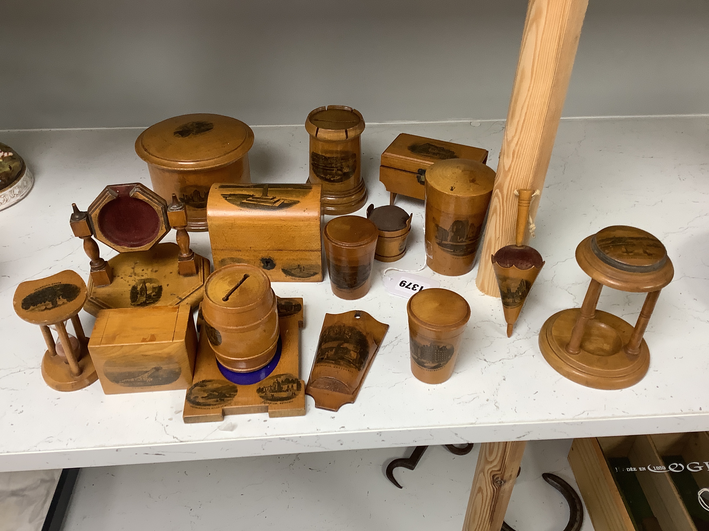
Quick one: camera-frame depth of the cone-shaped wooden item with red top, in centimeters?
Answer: Approximately 58.2 cm.
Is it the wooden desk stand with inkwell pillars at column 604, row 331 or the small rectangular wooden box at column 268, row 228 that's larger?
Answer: The wooden desk stand with inkwell pillars.
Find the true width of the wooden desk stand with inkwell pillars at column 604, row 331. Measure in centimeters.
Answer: Approximately 6.4 cm.
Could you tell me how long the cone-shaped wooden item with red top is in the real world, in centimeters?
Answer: Approximately 10.7 cm.
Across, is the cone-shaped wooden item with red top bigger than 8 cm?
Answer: No.
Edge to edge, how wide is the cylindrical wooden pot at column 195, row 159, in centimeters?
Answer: Approximately 9.8 cm.
